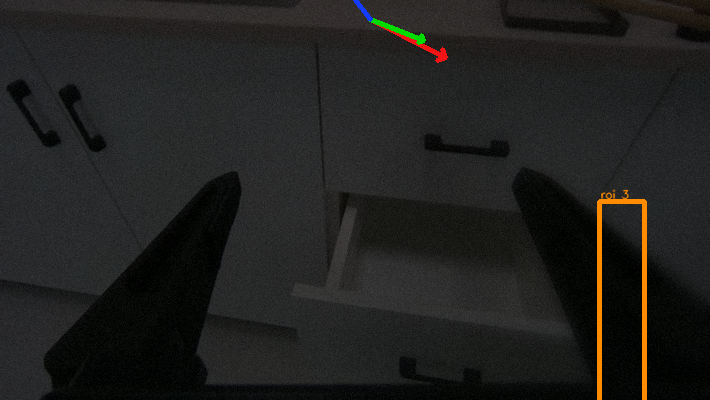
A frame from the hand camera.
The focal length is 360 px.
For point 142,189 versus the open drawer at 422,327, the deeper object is point 142,189.
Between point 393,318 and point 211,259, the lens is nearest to point 211,259.
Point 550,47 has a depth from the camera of 354mm.
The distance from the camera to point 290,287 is 707mm.
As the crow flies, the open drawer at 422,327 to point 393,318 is 34mm.
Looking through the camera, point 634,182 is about 457mm away.
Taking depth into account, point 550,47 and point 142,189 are 605mm apart.
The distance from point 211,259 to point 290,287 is 624mm.
